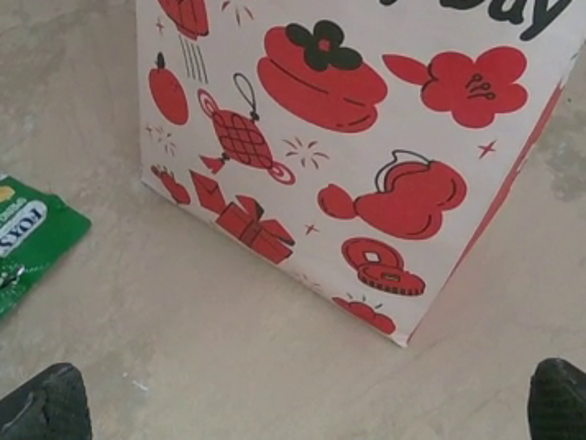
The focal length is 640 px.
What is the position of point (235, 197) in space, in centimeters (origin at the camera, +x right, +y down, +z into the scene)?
(-3.2, -1.3, 36.4)

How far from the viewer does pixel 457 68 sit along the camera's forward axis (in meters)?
0.230

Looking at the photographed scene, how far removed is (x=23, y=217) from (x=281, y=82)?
205mm

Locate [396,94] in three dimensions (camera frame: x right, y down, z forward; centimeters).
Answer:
(4.1, -4.9, 24.8)

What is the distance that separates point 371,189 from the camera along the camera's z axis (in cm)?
30.0

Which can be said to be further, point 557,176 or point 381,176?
point 557,176

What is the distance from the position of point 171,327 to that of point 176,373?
0.028 meters

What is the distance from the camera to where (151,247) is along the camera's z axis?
41.3 cm

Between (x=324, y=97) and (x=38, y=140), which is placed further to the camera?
(x=38, y=140)

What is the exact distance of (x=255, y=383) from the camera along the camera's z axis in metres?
0.372

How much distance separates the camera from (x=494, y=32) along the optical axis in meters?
0.215

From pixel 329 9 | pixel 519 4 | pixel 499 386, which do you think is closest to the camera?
pixel 519 4

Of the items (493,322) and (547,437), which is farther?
(493,322)

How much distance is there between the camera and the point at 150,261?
40.7 cm

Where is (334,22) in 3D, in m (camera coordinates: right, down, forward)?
(0.015, -0.073, 0.231)

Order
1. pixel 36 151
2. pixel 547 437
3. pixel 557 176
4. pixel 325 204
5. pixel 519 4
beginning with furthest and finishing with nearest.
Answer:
pixel 557 176 > pixel 36 151 > pixel 325 204 > pixel 519 4 > pixel 547 437

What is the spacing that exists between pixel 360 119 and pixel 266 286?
0.172 metres

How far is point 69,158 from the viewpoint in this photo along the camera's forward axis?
444 millimetres

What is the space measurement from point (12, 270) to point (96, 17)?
0.258 meters

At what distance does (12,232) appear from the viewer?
38.1 centimetres

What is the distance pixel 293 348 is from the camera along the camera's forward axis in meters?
0.387

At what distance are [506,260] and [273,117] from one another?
23.6cm

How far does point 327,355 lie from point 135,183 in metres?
0.176
